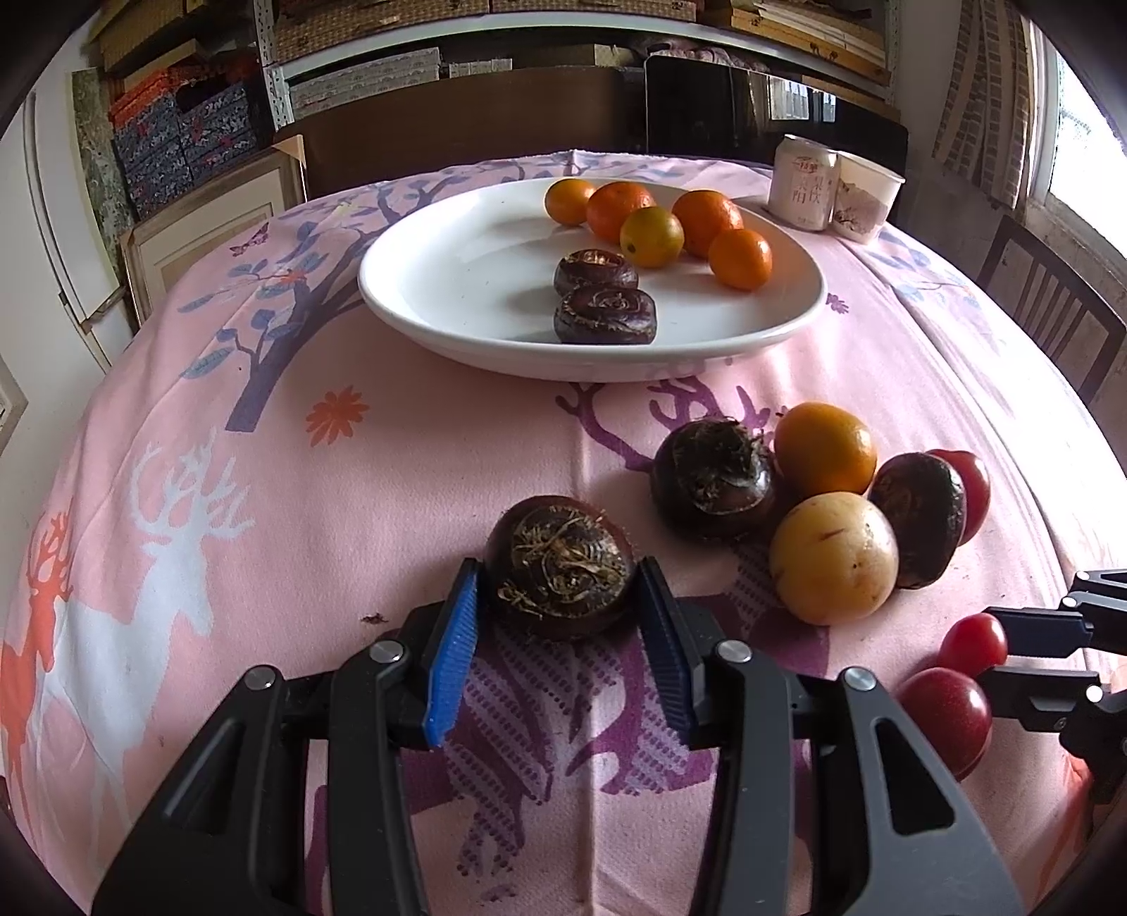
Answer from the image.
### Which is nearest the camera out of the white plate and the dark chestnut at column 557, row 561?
the dark chestnut

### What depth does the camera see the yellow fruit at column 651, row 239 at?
about 214 mm

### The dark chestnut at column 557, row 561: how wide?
about 38 mm

